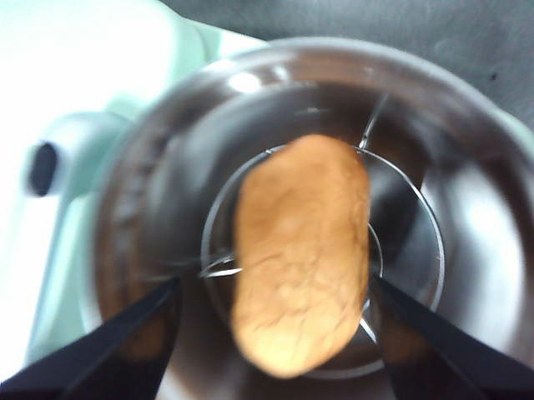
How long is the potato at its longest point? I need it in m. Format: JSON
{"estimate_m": 0.088}

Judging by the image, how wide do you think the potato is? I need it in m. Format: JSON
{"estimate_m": 0.049}

